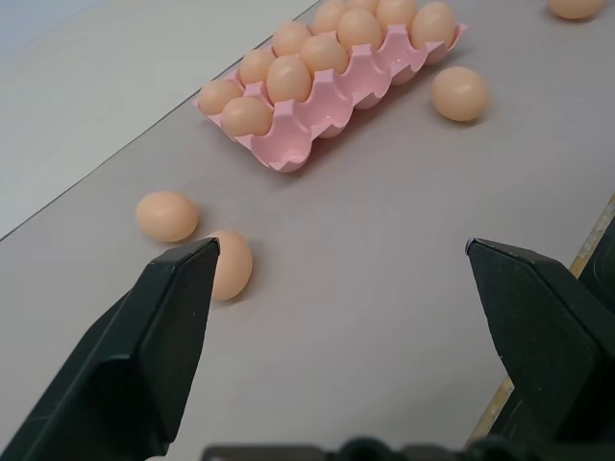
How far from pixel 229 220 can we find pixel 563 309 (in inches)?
9.87

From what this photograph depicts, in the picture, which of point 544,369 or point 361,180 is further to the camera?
point 361,180

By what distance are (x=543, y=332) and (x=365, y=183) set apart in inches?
8.68

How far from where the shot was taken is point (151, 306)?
0.214 feet

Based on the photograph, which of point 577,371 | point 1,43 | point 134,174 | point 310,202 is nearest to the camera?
point 577,371

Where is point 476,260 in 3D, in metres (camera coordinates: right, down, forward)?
(0.044, 0.008, 0.099)

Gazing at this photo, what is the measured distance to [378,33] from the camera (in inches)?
13.23

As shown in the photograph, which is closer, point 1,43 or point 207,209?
point 207,209

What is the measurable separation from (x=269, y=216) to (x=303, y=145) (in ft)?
0.211

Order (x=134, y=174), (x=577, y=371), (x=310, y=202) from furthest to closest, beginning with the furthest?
(x=134, y=174)
(x=310, y=202)
(x=577, y=371)

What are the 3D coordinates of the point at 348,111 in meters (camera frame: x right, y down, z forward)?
(0.032, -0.096, 0.301)

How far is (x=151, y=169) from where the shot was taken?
0.349 meters

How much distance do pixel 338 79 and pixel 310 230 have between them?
5.49 inches

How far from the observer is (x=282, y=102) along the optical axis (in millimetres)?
310

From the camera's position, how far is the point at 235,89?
1.099 ft

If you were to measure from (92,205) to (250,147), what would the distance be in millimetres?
159

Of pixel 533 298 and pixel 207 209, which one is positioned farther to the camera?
pixel 207 209

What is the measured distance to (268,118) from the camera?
0.311 m

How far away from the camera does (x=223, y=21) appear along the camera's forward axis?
49.4 cm

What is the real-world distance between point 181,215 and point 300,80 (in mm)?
149

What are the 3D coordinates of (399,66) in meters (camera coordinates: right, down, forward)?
(0.075, -0.135, 0.306)

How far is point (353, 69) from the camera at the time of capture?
0.324m

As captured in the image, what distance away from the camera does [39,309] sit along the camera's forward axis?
0.282 metres
